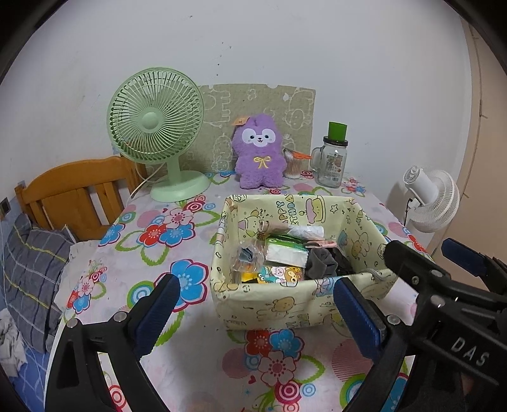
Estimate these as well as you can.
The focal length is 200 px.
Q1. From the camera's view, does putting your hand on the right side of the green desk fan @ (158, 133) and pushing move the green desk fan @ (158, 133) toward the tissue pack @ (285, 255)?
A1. No.

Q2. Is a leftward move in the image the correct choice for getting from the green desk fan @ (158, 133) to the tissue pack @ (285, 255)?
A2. No.

